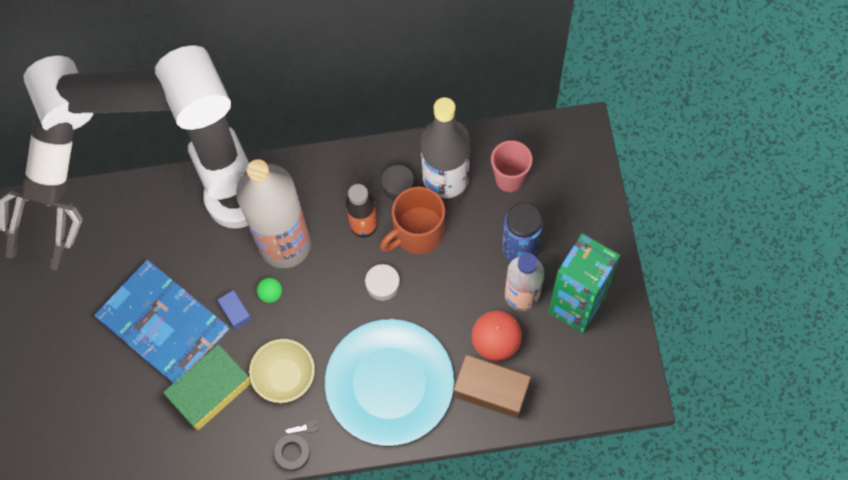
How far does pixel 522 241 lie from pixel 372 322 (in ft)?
0.917

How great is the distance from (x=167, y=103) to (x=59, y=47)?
25.43 inches

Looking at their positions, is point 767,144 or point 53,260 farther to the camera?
point 767,144

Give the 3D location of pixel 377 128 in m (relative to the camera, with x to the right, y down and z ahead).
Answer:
(-0.104, -0.248, 2.818)

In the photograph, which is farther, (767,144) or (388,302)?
(767,144)

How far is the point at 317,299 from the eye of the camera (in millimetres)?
2086

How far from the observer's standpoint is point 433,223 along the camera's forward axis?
2.123 meters

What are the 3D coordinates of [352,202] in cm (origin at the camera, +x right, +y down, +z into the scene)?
(-11.3, -5.9, 200.2)

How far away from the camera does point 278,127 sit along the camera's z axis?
2742mm

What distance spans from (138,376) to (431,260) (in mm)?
513

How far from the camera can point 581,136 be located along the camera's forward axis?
85.70 inches

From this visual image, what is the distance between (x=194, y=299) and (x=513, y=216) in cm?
54.1

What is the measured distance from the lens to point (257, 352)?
2.021m

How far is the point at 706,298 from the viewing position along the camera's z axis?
2.983 meters

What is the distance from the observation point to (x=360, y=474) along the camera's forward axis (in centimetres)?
285.8

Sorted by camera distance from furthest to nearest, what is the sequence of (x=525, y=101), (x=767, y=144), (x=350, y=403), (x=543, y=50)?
1. (x=767, y=144)
2. (x=525, y=101)
3. (x=543, y=50)
4. (x=350, y=403)

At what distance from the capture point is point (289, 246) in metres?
2.022
